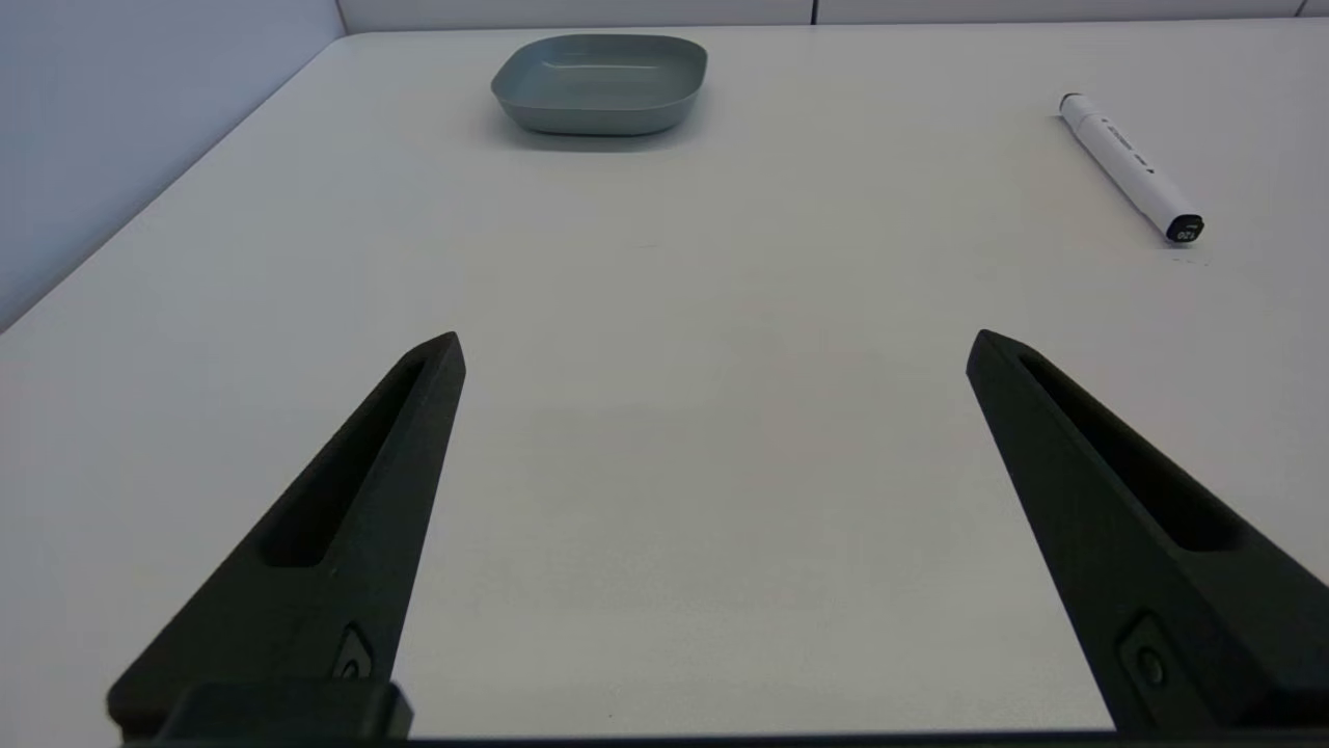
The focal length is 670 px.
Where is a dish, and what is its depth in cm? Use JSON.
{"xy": [601, 83], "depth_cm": 46.1}
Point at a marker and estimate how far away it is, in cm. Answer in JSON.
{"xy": [1130, 165], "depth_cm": 34.7}
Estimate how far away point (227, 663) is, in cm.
6.1
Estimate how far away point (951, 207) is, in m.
0.349
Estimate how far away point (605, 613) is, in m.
0.189
